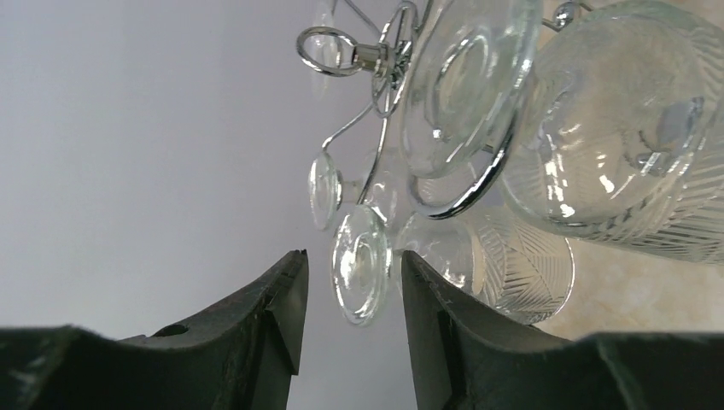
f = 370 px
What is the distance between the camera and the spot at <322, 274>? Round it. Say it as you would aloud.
sixty-one centimetres
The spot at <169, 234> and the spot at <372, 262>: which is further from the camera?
the spot at <169, 234>
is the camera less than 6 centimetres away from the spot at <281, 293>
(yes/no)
no
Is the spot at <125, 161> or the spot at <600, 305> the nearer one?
the spot at <600, 305>
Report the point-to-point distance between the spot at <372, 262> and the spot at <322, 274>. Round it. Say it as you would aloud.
forty-six centimetres
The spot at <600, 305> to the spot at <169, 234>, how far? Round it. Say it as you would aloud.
fifty-eight centimetres
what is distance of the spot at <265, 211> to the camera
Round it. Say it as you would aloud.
fifty-eight centimetres
